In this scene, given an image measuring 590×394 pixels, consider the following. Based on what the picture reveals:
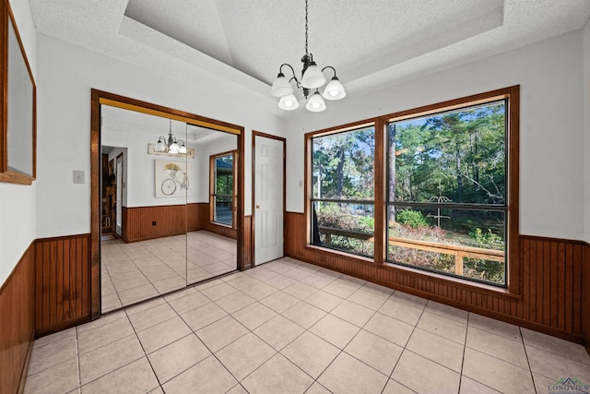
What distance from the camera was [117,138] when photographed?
176 inches

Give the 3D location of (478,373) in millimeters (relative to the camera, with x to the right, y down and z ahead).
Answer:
(1346, 1288, 1642)

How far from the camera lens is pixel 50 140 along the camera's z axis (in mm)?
2055

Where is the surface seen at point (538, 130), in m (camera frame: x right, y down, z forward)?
(2.31, -0.63, 2.13)

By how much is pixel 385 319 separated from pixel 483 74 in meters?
2.78

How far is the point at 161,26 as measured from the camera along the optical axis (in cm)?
235

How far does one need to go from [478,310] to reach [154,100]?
172 inches

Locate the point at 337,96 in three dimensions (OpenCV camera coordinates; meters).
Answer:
(0.40, -0.93, 2.08)

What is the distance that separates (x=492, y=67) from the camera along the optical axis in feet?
7.66

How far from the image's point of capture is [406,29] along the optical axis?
91.4 inches

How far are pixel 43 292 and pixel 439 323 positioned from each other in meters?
3.74

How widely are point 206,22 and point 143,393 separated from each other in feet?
10.8

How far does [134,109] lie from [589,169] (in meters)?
4.43

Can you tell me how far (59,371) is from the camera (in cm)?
162

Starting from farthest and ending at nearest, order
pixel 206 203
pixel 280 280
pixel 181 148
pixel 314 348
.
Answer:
pixel 206 203 → pixel 181 148 → pixel 280 280 → pixel 314 348

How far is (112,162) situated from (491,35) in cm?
616

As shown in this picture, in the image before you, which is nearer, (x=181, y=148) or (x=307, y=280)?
(x=307, y=280)

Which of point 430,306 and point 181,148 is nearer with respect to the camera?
point 430,306

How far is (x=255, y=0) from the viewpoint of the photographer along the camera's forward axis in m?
2.19

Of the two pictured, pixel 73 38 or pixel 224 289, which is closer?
pixel 73 38

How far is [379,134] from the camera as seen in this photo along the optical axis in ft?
10.2

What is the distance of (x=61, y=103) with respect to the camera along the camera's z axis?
2.10 metres

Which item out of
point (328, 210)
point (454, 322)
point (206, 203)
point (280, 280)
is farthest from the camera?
point (206, 203)
